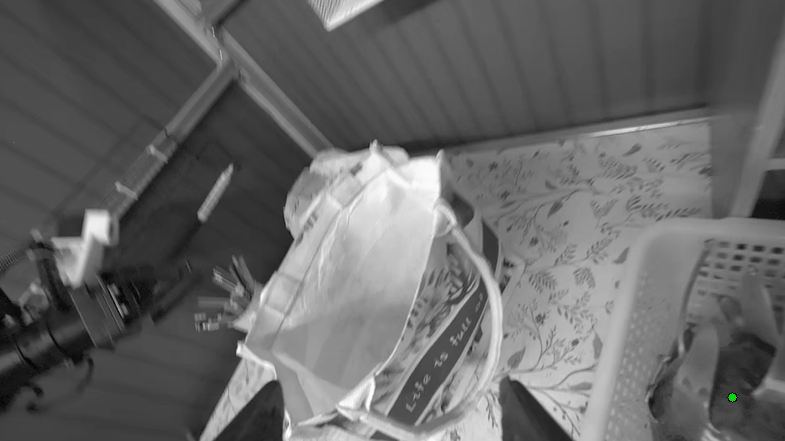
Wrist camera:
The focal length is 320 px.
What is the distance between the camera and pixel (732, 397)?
22.6 cm

